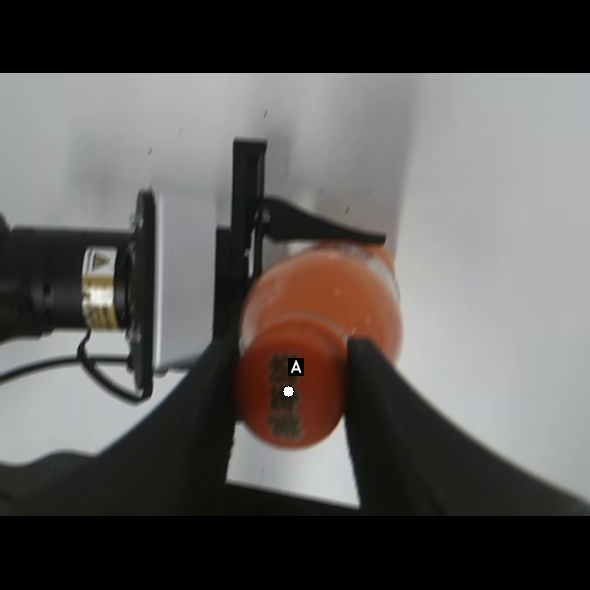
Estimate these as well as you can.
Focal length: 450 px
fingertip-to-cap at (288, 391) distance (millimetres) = 15
